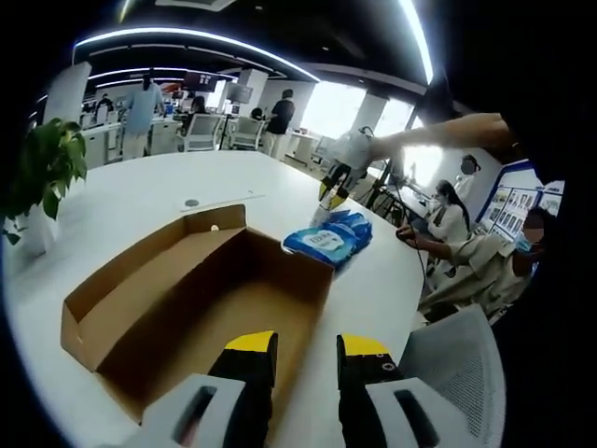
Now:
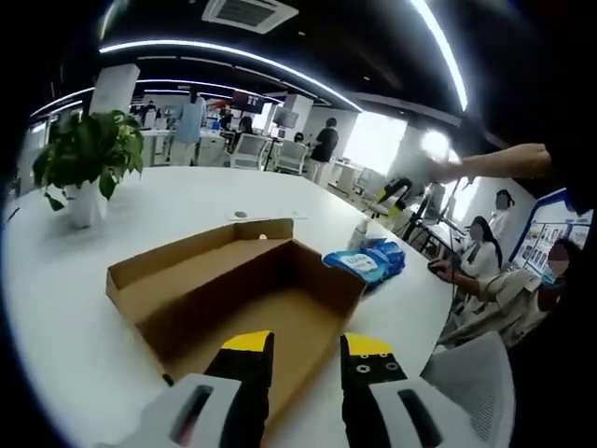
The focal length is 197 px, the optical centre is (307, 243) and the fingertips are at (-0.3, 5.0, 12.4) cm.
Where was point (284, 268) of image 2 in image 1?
[244, 259]
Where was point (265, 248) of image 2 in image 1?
[219, 242]
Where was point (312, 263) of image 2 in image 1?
[271, 251]
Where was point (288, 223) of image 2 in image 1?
[240, 210]
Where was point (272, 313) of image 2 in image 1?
[240, 311]
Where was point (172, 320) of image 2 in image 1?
[135, 348]
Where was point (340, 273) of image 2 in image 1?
[305, 260]
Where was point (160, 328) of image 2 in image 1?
[124, 360]
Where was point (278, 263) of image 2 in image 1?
[235, 255]
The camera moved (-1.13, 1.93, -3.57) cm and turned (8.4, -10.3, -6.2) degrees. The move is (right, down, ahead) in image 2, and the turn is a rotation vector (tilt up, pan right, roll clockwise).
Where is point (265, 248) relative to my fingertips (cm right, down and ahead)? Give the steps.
Same point in image 1: (219, 242)
Lens distortion: too large to triangulate
Depth ≈ 31.0 cm
Right of the camera = (x - centre x) · depth / focal length = (265 - 307) · 31.0 / 197 = -6.6 cm
Down from the camera = (y - centre y) · depth / focal length = (248 - 243) · 31.0 / 197 = 0.8 cm
From the fingertips = (right, down, depth) - fingertips = (-6.6, 0.8, 31.0) - (-0.3, 5.0, 12.4) = (-6.3, -4.2, 18.6) cm
Between the fingers? no
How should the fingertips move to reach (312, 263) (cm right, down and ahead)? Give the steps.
Same point in image 1: (271, 251)
Lens distortion: small
Without the rotation = (271, 251) rotated by (-8.4, 10.3, 6.2) degrees = (304, 278)
Parallax in y = 278 - 263 = 15 px
Pixels from centre = 278 - 243 = 35 px
Depth = (focal length · move down - pixels from centre · move ahead) / parallax = (197 · 1.93 - 35 · (-3.57)) / 15 = (380.21 - (-124.95)) / 15 = 505.16 / 15 = 33.7 cm
Right of the camera = (x - centre x) · depth / focal length = (312 - 307) · 33.7 / 197 = 0.9 cm
Down from the camera = (y - centre y) · depth / focal length = (263 - 243) · 33.7 / 197 = 3.4 cm
From the fingertips = (right, down, depth) - fingertips = (0.9, 3.4, 33.7) - (-0.3, 5.0, 12.4) = (1.2, -1.6, 21.3) cm
Between the fingers? no
